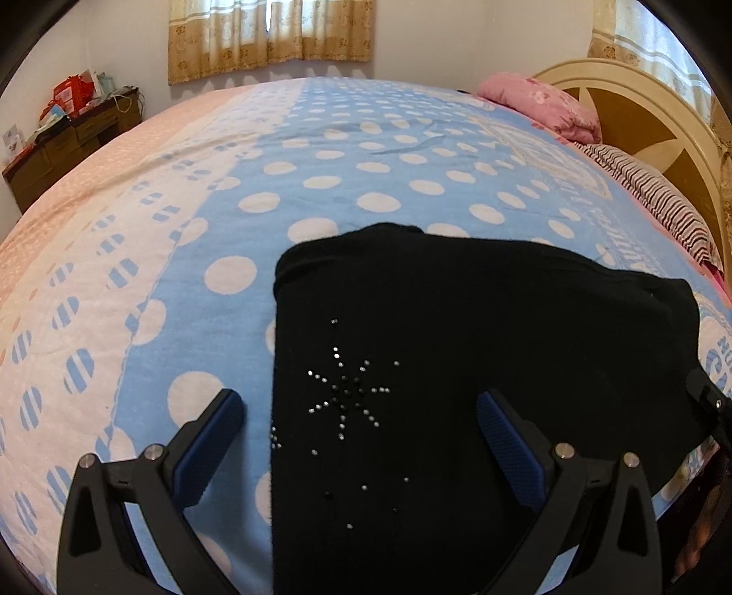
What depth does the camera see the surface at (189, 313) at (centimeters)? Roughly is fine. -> Around 13 cm.
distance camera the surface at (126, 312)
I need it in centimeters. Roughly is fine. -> 12 cm.
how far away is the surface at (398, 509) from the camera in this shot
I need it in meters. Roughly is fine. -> The surface at (398, 509) sits about 0.08 m away.
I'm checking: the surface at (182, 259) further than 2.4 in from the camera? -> yes
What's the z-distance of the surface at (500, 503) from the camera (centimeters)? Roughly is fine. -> Estimated at 8 cm.
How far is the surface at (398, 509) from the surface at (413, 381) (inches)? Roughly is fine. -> Somewhere around 2 in.
